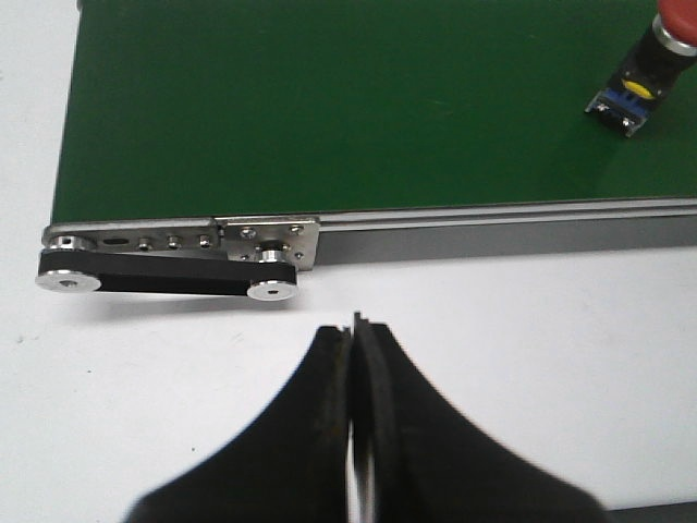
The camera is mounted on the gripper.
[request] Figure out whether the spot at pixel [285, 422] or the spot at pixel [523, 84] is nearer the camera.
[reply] the spot at pixel [285, 422]
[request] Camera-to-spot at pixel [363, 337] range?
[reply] 11.6 cm
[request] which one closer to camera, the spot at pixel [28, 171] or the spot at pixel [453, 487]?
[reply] the spot at pixel [453, 487]
